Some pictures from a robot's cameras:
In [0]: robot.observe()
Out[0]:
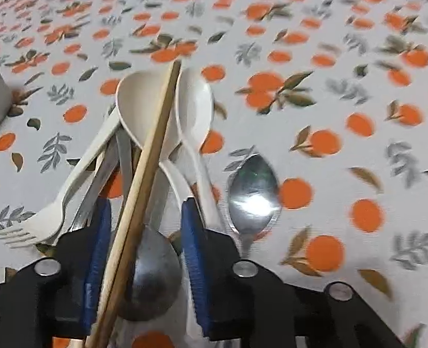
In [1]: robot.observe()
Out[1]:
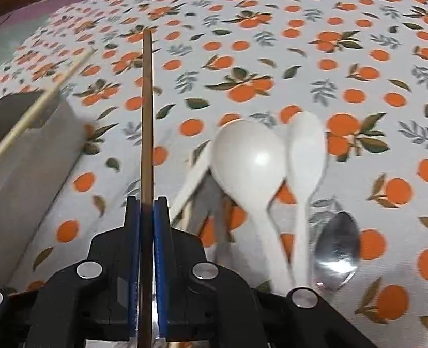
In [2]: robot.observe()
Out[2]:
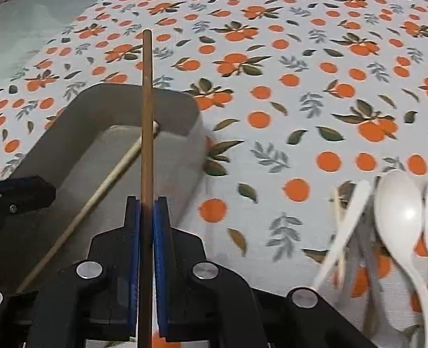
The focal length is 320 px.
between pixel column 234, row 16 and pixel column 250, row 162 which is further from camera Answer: pixel column 234, row 16
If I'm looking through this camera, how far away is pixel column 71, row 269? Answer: approximately 77 mm
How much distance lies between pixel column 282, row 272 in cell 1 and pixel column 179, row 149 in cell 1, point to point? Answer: approximately 134 mm
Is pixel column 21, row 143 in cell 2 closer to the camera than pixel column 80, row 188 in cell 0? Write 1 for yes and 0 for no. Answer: 0
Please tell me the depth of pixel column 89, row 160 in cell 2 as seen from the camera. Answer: approximately 284 mm
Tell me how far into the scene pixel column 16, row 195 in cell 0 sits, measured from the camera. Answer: approximately 194 mm
